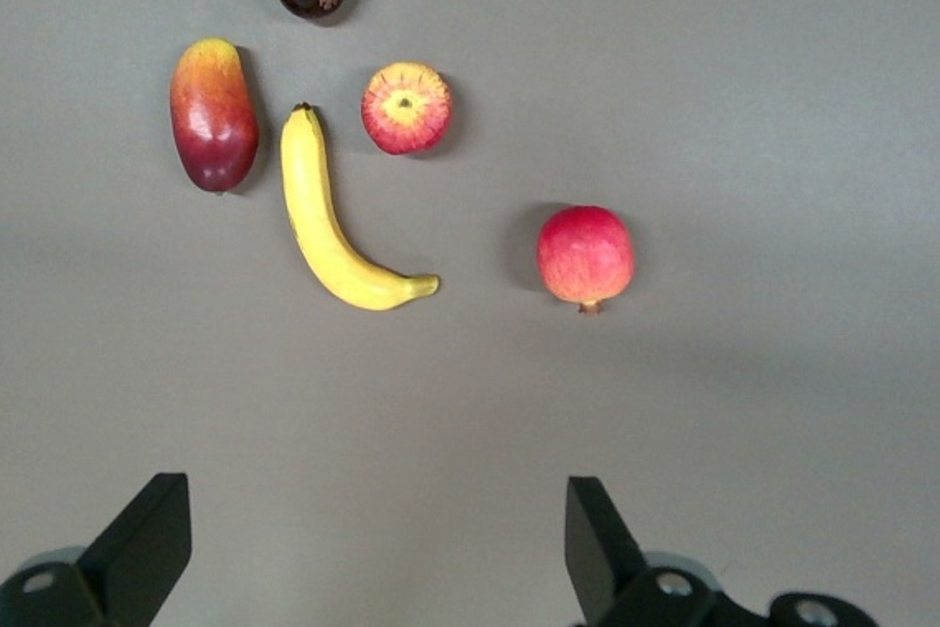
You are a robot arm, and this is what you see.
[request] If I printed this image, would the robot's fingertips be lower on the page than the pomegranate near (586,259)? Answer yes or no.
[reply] Yes.
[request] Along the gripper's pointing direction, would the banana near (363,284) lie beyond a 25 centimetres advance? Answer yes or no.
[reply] Yes.
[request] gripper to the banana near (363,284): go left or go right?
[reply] It's left for the banana near (363,284).
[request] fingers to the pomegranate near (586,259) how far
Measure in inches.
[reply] The pomegranate near (586,259) is 13.8 inches away.
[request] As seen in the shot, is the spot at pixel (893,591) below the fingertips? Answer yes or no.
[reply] Yes.
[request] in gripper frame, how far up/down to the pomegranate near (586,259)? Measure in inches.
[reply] Go 1.6 inches up.
